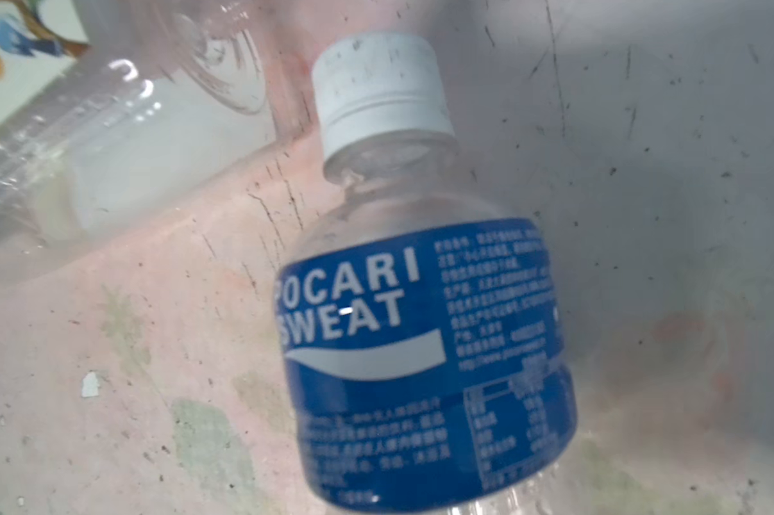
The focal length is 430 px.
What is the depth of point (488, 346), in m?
0.08
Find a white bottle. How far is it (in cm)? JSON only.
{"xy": [431, 387], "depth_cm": 7.5}
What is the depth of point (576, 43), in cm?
12.2
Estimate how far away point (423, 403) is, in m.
0.07
